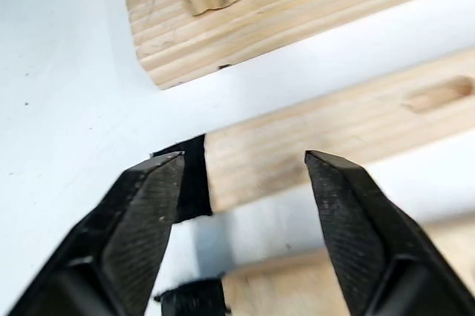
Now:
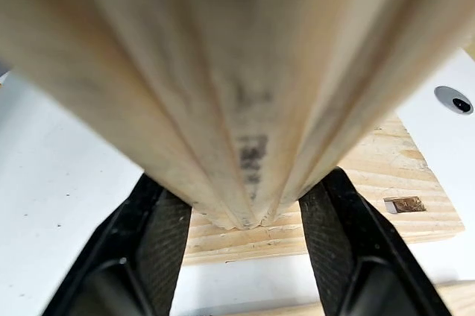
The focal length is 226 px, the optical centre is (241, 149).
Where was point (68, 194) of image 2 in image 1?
[28, 79]
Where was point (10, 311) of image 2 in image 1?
[6, 197]
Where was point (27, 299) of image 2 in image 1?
[18, 182]
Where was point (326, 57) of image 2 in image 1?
out of view
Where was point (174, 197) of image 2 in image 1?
on the gripper
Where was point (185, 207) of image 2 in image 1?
on the gripper
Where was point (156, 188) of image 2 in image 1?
on the gripper
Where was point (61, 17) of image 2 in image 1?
out of view
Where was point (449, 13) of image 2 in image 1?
out of view
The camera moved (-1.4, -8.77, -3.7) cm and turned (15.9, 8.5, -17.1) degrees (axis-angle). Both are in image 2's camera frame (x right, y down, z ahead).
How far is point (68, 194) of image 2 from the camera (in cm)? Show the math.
In image 1: (28, 79)
Lens distortion: small
With the camera's turn undone = (28, 79) rotated by (-15.9, -8.5, 17.1) degrees = (4, 70)
Parallax in y = 70 - 194 = -124 px
Pixels from centre = 70 - 149 = -79 px
Depth = (focal length * move down - pixels from centre * move ahead) / parallax = (226 * (-8.77) - (-79) * (-3.7)) / (-124) = (-1982.02 - 292.3) / (-124) = -2274.32 / (-124) = 18.3 cm
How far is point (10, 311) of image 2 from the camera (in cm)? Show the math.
In image 1: (6, 197)
Lens distortion: too large to triangulate
Depth by eye ~ 13.9 cm
